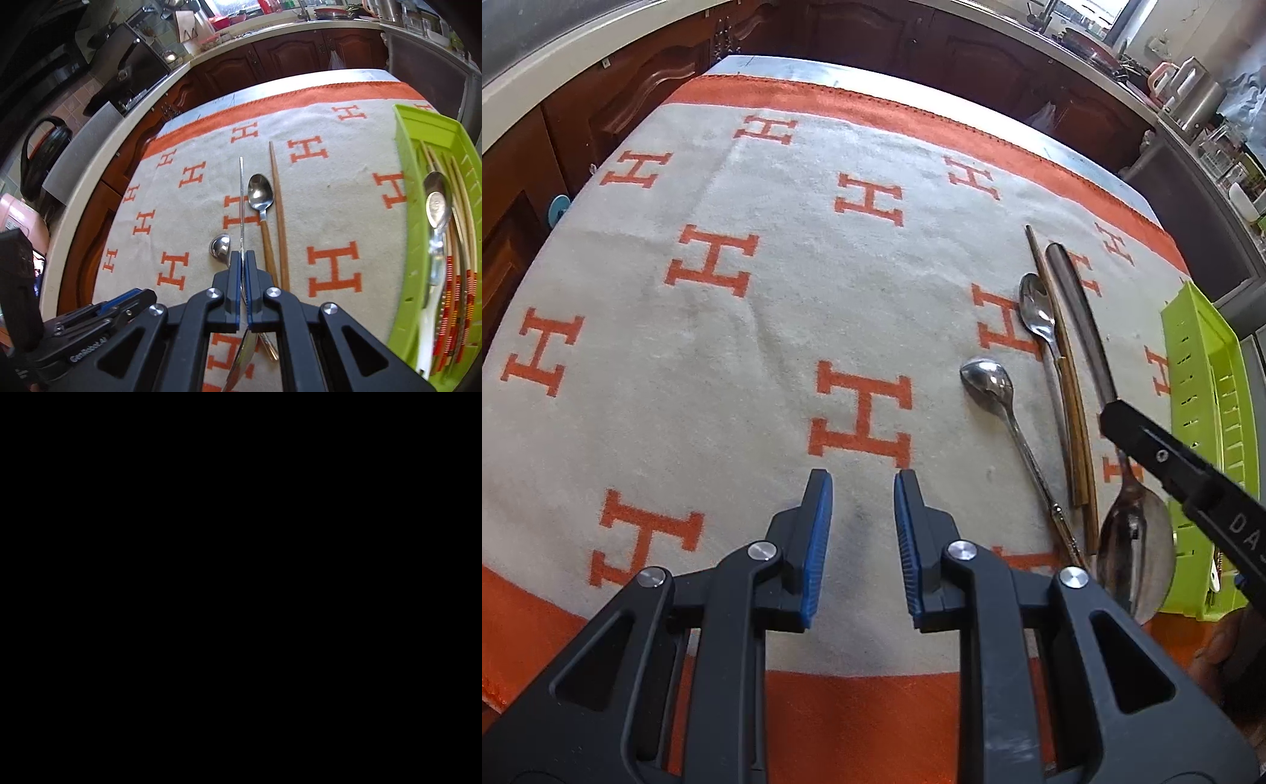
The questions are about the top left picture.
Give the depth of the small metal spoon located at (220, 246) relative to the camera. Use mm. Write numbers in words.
One hundred ninety millimetres.
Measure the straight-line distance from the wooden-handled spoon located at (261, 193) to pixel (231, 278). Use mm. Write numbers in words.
One hundred twenty-three millimetres.
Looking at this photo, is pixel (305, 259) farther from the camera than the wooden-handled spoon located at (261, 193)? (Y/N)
N.
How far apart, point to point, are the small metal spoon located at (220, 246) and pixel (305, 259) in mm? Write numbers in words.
Eighty-eight millimetres.
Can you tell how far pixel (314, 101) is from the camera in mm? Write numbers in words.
Two hundred sixty-four millimetres.
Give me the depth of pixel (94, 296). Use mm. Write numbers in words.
Two hundred thirty-nine millimetres.
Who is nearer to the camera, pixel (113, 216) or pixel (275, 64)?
Pixel (113, 216).
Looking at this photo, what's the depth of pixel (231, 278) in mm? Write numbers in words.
Ninety millimetres.
